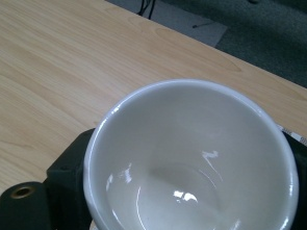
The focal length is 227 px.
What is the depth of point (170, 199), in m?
0.096
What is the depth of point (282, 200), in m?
0.070
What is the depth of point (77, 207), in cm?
6.9
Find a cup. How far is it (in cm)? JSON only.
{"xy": [190, 166], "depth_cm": 9.8}
